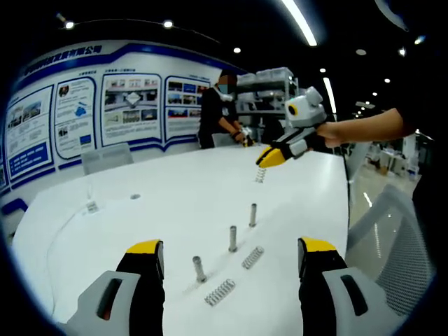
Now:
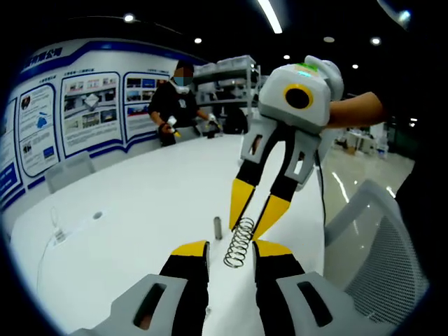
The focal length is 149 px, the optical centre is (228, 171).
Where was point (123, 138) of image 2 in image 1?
[162, 138]
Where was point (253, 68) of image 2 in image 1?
[291, 81]
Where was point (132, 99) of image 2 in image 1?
[173, 102]
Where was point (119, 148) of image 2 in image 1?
[157, 146]
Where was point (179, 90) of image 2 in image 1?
[223, 98]
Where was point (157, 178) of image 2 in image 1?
[197, 174]
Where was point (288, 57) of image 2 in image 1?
[324, 70]
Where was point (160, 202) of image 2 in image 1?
[199, 193]
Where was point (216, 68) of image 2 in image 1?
[255, 79]
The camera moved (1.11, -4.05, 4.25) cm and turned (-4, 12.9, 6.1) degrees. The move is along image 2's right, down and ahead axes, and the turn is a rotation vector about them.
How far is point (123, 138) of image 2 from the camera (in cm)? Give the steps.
Match in image 1: (162, 138)
Lens distortion: too large to triangulate
Estimated depth ≈ 178.3 cm
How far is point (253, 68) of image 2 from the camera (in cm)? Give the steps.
Match in image 1: (291, 81)
Lens distortion: too large to triangulate
Estimated depth ≈ 206.3 cm
